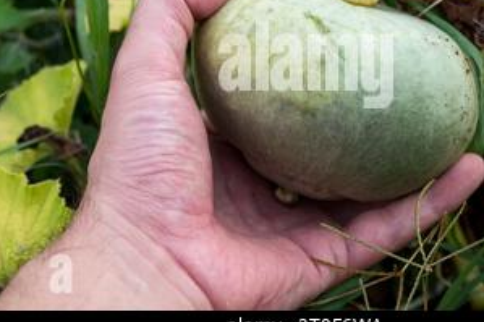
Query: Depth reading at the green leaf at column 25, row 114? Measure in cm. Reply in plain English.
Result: The depth is 66.6 centimetres.
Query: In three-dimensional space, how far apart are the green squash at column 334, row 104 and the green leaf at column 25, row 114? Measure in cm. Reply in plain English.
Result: About 19.2 centimetres apart.
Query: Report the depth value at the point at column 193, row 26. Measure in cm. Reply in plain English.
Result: Looks like 59.2 centimetres.
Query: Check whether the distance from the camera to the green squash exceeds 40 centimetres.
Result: yes
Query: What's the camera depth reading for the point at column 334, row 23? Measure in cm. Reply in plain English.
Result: Close to 54.8 centimetres.
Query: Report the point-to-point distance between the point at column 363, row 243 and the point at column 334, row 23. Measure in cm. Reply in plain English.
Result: ~10.4 centimetres
